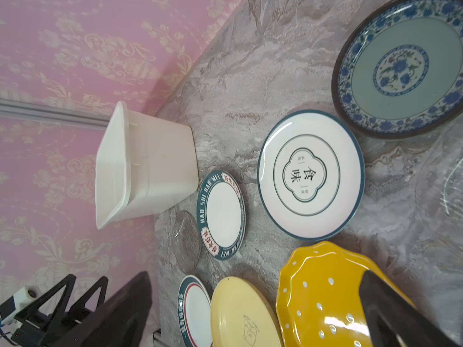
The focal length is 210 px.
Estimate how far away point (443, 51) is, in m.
0.22
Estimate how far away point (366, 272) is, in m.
0.09
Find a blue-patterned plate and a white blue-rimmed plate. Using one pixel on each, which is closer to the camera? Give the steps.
Blue-patterned plate: at (416, 59), depth: about 23.5 cm
White blue-rimmed plate: at (312, 170), depth: about 32.3 cm
Depths: 23.5 < 32.3
Closer to the camera: blue-patterned plate
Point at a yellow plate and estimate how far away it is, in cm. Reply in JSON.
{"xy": [244, 328], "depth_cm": 41.4}
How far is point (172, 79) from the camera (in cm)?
69.4
